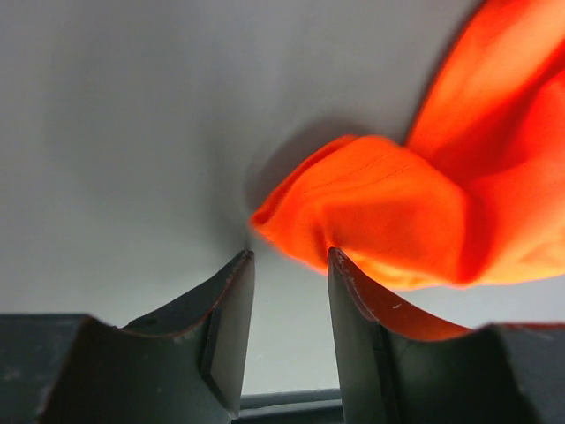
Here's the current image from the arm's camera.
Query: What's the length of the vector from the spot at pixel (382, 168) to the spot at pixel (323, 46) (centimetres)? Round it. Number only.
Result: 5
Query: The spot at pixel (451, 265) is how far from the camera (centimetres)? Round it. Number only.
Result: 12
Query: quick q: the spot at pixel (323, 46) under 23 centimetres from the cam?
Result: Yep
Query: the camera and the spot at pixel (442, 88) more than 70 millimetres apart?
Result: Yep
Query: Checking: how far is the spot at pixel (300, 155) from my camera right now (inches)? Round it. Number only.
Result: 5
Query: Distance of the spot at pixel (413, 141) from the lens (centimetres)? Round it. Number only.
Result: 14
